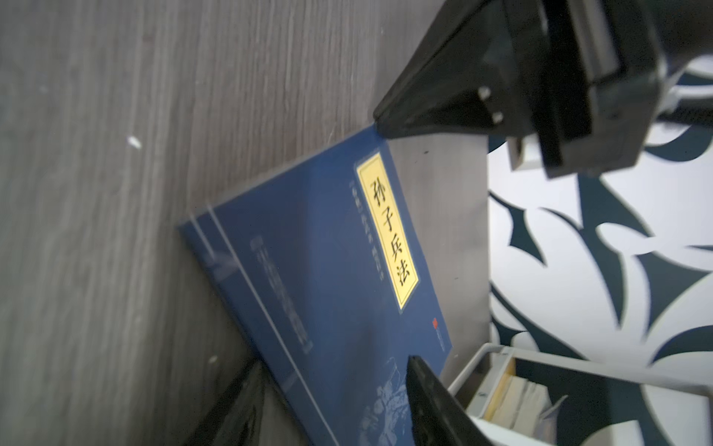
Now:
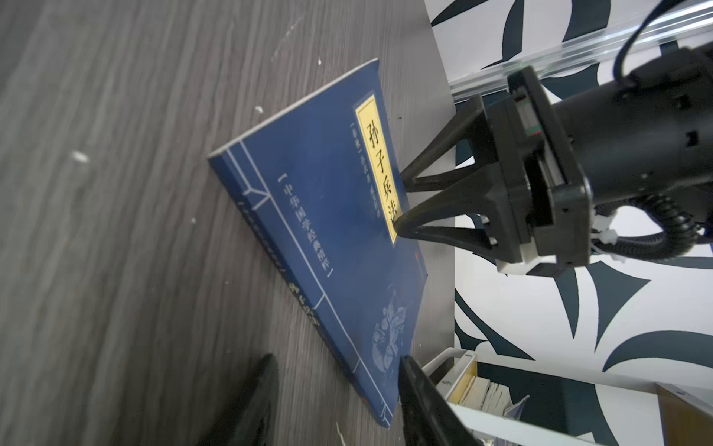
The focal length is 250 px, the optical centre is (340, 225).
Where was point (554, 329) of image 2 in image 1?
[597, 320]
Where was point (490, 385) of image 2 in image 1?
[527, 385]
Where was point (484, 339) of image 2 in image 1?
[522, 330]
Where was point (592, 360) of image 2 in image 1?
[638, 352]
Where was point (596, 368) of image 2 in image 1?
[642, 362]
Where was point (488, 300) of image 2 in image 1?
[525, 292]
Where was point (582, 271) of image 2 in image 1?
[630, 261]
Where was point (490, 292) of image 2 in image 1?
[527, 283]
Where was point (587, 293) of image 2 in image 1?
[636, 284]
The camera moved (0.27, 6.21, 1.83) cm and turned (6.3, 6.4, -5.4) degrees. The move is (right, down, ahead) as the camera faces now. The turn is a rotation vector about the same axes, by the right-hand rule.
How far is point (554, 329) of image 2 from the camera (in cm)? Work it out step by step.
Same point in image 1: (597, 320)
Lens distortion: small
Corrected for the turn = (597, 320) rotated by (-6.3, -6.4, 5.4) degrees = (546, 363)
Shift in y = 363 − 329 = 34 px
Pixels from centre = 363 − 225 = 138 px
Depth = (focal length × move down − pixels from centre × move ahead) / shift = (250 × 6.21 − 138 × 1.83) / 34 = (1552.5 − 252.54) / 34 = 1299.96 / 34 = 38.2 cm
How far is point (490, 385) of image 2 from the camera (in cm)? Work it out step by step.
Same point in image 1: (527, 385)
Lens distortion: small, but non-square pixels can throw off triangulation
Depth by eye ≈ 28.0 cm
